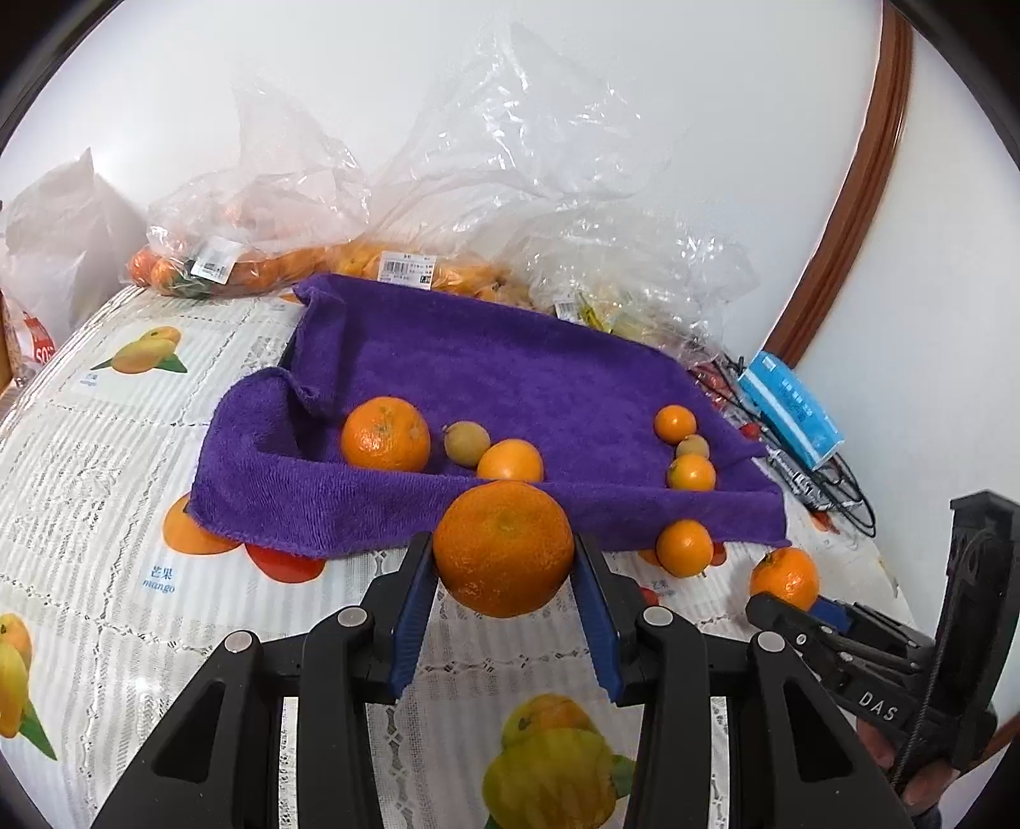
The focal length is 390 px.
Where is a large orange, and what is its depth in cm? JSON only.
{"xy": [504, 539], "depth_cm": 10.0}
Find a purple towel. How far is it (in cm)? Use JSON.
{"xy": [572, 389], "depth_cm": 31.5}
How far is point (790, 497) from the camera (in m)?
0.321
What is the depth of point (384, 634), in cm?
7.1
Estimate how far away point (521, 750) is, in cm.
11.2
